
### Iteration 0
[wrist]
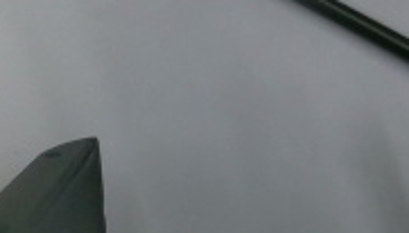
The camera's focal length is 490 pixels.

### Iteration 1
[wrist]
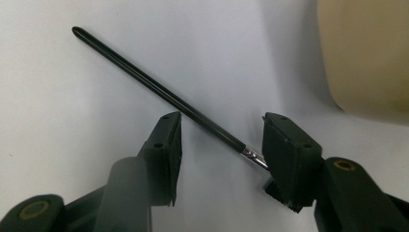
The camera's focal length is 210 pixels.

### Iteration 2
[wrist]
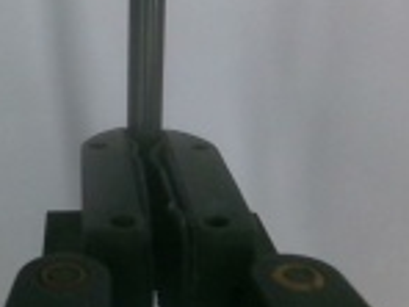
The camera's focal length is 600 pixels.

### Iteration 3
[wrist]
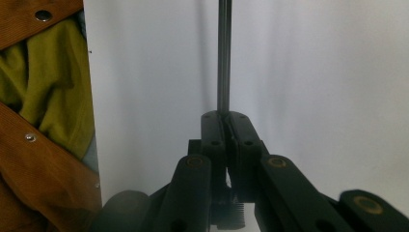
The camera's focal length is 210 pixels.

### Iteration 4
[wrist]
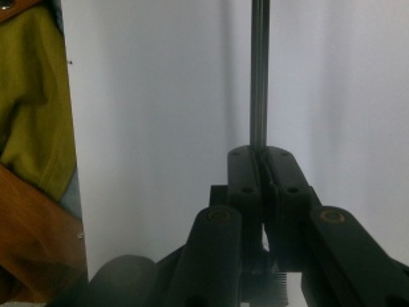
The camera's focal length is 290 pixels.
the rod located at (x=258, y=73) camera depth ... 94 millimetres
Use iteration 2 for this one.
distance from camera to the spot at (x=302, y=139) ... 178 millimetres
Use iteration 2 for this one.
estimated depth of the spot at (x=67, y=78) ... 168 millimetres
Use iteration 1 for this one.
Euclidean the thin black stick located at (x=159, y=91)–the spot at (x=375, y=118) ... 105 millimetres
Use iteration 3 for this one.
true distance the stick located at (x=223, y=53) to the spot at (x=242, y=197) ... 62 millimetres
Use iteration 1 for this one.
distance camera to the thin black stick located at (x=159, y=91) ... 115 millimetres
